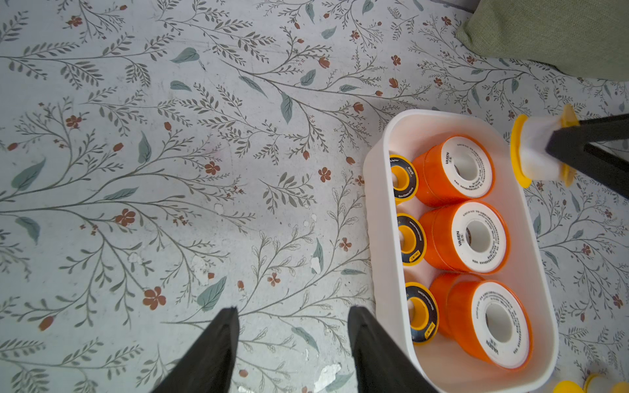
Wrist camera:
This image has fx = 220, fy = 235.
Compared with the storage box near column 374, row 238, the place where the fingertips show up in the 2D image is lower.
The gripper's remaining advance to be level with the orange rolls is 13.6 cm.
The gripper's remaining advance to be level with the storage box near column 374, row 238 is 12.4 cm.
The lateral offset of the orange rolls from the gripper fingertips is 19.7 cm to the right.
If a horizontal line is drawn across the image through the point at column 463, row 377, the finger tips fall above it.
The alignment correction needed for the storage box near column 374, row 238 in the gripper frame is 7.8 cm to the right and 5.5 cm down.
